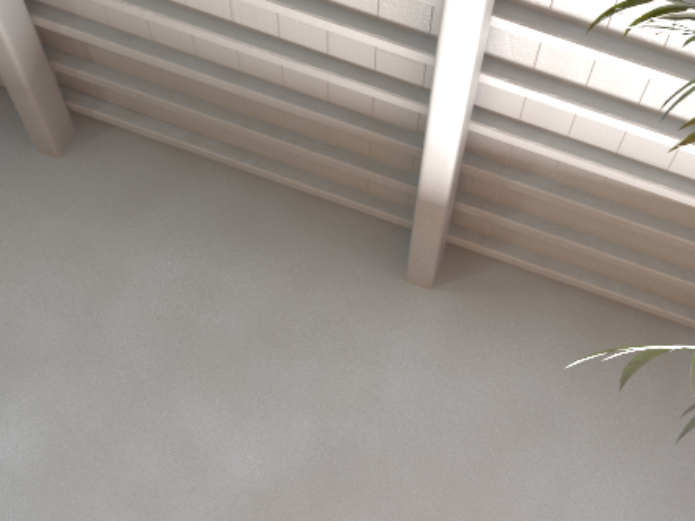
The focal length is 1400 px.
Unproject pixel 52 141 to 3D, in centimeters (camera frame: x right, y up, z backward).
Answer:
(-146, 59, -699)

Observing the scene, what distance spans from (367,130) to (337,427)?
153cm

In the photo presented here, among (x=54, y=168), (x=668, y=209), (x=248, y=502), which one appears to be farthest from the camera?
(x=54, y=168)

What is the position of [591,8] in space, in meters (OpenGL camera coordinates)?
(0.81, 0.84, -4.60)

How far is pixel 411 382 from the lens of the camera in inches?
267

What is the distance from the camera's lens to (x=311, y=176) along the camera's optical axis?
6.85 m

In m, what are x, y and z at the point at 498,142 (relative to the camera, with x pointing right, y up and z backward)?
(0.63, 0.49, -5.79)

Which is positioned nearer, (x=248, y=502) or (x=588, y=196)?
(x=588, y=196)

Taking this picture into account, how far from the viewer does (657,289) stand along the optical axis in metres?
6.59

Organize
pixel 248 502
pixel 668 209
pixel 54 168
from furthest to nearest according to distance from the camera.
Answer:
pixel 54 168 → pixel 248 502 → pixel 668 209

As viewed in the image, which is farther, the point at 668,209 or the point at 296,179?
the point at 296,179

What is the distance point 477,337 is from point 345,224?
2.87 feet

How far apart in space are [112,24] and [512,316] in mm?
2387

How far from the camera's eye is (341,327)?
22.6 ft

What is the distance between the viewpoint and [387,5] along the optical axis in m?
5.08

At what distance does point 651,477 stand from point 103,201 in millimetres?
3011

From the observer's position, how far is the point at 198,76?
611 centimetres

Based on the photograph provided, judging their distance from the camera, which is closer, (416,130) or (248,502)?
(416,130)

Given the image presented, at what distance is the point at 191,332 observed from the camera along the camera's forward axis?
6.87 meters

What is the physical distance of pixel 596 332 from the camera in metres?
6.88

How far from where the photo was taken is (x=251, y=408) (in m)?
6.75

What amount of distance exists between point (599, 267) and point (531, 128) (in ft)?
4.25

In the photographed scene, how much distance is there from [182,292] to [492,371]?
1562mm
